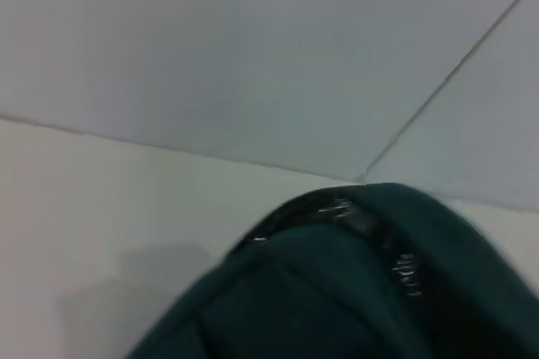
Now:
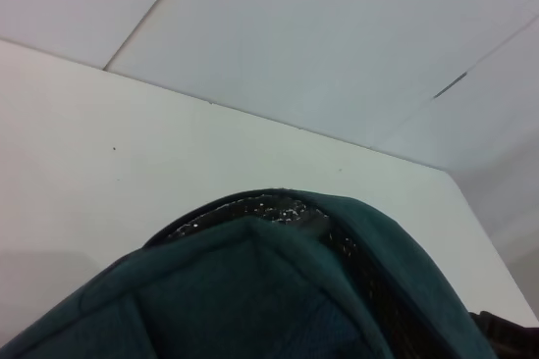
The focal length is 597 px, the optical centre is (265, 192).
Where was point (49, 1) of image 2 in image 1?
[314, 137]
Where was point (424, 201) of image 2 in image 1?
out of view
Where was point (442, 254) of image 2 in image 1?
out of view
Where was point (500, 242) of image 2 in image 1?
out of view
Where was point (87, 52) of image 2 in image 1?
[339, 170]
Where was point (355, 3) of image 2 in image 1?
out of view
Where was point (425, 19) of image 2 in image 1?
out of view
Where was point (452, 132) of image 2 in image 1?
out of view
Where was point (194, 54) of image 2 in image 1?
[433, 163]
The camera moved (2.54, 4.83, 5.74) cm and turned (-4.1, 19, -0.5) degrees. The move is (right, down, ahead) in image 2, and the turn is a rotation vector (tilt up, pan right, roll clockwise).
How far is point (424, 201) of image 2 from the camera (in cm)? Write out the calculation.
Same point in image 1: out of view, so can't triangulate
Depth by eye ≈ 77.9 cm
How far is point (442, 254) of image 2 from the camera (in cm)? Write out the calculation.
Same point in image 1: out of view, so can't triangulate
Depth by eye ≈ 72.9 cm
